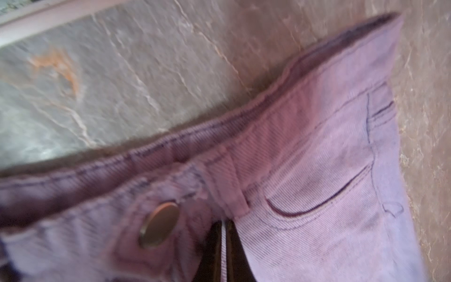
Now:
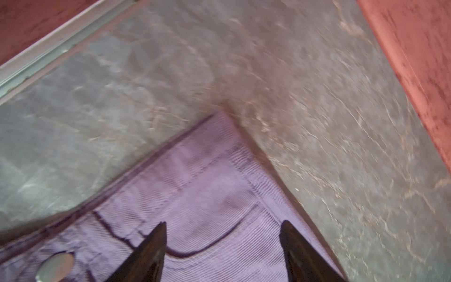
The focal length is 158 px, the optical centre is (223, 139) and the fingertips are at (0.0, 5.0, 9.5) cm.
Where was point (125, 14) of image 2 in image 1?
out of view
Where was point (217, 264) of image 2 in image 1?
[316, 229]
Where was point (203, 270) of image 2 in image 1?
[304, 234]
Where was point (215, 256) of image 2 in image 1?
[318, 218]
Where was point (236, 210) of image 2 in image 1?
[351, 169]
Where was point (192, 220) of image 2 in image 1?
[303, 174]
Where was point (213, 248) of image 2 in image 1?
[319, 209]
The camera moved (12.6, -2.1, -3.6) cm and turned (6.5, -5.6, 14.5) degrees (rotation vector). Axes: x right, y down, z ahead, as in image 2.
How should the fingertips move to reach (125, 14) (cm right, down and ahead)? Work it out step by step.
Match in image 1: out of view, so can't triangulate
Depth ≈ 13.9 cm
Right of the camera ≈ -8.7 cm
Down from the camera ≈ -10.3 cm
From the fingertips = (right, down, depth) − fingertips = (-8.7, -10.3, 13.9) − (0.0, 5.0, 9.5) = (-8.7, -15.3, 4.4) cm
Would the fingertips close on that exact spot? no
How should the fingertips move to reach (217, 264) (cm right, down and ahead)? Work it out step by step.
Match in image 1: (316, 229)
Lens distortion: small
Without the rotation = (316, 229) rotated by (-6.5, 5.6, -14.5) degrees = (371, 229)
Parallax in x = 371 − 217 = 154 px
Pixels from centre = 371 − 223 = 148 px
Depth = (focal length × move right − pixels from centre × move ahead) ÷ parallax = (158 × 12.6 − 148 × (-3.6)) ÷ 154 = (1990.8 − (-532.8)) ÷ 154 = 2523.6 ÷ 154 = 16.4 cm
Right of the camera ≈ -0.7 cm
Down from the camera ≈ 12.1 cm
From the fingertips = (right, down, depth) − fingertips = (-0.7, 12.1, 16.4) − (0.0, 5.0, 9.5) = (-0.7, 7.1, 6.9) cm
Would the fingertips close on that exact spot? no
